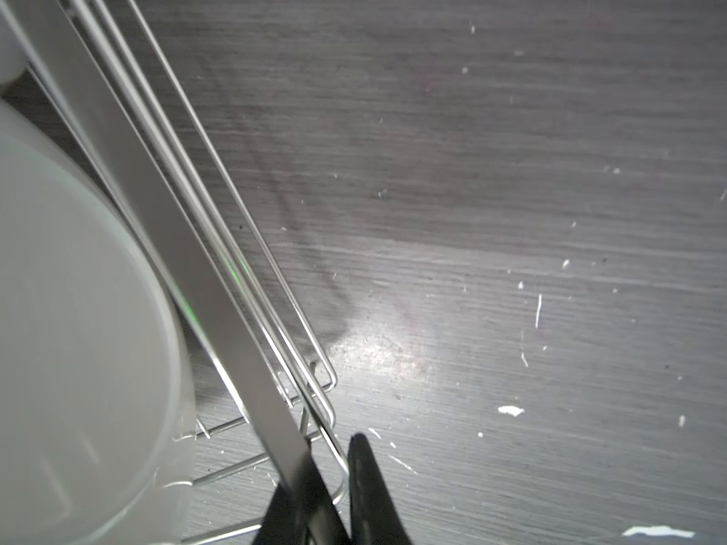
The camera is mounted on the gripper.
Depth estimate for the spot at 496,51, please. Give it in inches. 5.4 inches
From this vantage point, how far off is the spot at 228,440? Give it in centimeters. 20.3 centimeters
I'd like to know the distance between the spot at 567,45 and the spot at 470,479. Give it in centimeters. 21.7 centimeters
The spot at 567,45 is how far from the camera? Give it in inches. 5.4 inches
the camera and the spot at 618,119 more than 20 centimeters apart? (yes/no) No
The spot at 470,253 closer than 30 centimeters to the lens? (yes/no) Yes
